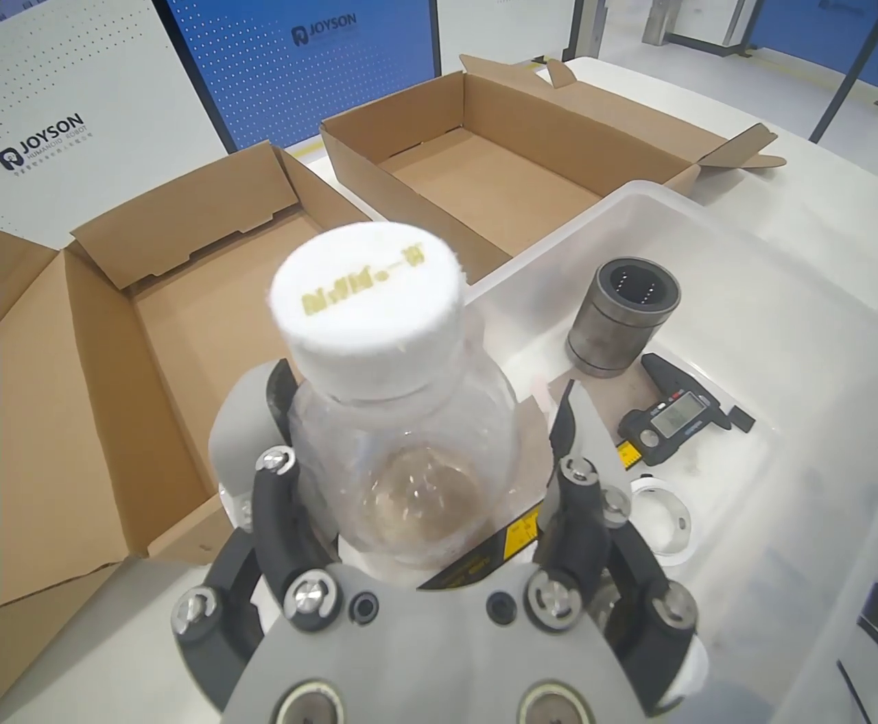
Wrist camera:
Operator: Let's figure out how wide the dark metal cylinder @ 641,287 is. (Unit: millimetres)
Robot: 48 mm
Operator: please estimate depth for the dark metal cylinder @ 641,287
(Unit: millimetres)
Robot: 209 mm
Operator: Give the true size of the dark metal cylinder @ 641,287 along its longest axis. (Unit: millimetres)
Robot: 82 mm
